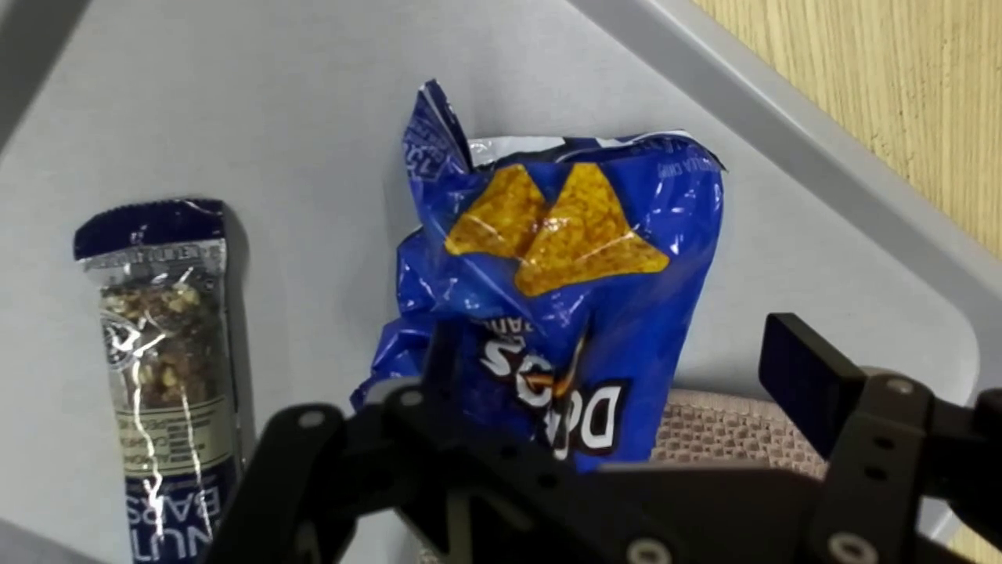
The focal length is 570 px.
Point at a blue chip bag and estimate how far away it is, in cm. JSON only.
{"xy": [554, 255], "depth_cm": 15.9}
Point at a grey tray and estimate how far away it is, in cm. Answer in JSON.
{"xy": [235, 100], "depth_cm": 19.1}
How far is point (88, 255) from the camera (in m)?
0.18
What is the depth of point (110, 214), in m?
0.19
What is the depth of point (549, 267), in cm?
15.8
